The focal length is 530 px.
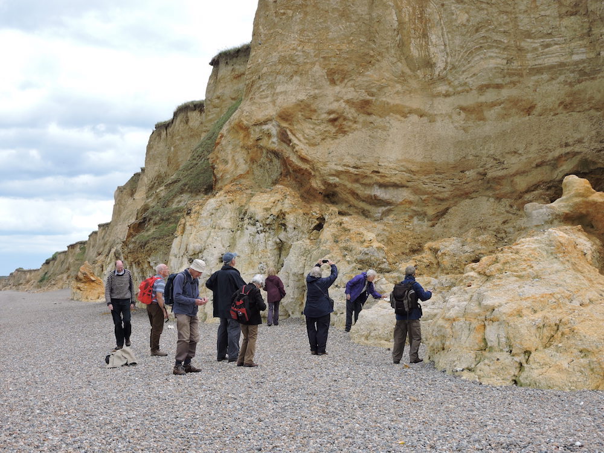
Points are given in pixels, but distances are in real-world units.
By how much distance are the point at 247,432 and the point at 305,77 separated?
49.9 ft

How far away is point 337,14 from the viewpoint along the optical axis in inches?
749

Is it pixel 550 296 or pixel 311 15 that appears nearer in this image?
pixel 550 296

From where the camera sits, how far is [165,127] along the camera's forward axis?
4047 cm

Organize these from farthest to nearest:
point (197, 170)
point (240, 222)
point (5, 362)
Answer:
point (197, 170) > point (240, 222) > point (5, 362)

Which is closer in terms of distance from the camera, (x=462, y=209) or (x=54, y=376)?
(x=54, y=376)

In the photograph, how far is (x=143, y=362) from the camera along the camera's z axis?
9.76 m

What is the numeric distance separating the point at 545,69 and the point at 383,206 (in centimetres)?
635

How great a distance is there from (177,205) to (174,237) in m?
4.49

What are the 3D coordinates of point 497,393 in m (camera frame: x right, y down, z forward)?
(2.53, 2.15, 6.88)

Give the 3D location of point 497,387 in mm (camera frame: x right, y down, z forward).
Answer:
(2639, 2174, 7207)

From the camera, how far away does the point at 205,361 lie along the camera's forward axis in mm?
9703

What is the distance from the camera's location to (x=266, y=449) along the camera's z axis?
5.00 meters

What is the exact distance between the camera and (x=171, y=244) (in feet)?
73.1

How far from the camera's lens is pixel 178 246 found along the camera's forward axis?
19.3 meters

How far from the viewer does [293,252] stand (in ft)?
54.1

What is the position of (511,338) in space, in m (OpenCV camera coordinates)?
(3.05, 1.63, 7.75)

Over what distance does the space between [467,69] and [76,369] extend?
14.3 m

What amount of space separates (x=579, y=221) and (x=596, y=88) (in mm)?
5978

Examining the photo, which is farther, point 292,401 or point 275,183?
point 275,183

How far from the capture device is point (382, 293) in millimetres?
13602

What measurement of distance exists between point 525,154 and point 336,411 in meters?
12.2

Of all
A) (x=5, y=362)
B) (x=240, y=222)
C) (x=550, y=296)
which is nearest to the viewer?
(x=550, y=296)
